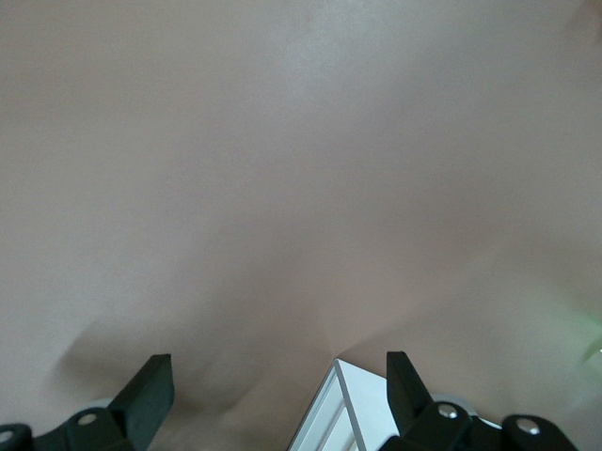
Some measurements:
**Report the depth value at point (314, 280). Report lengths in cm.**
51.6 centimetres

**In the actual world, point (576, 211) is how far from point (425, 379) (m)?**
0.333 metres

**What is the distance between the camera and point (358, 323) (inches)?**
21.0 inches

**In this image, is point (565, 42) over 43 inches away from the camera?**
No

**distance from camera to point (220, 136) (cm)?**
46.8 centimetres

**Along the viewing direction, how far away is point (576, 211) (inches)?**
20.7 inches

